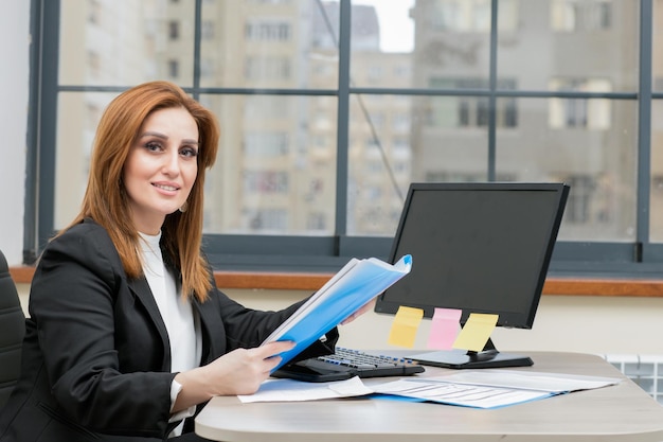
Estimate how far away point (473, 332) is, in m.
3.22
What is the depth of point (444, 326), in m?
3.28
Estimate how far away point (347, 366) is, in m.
3.12
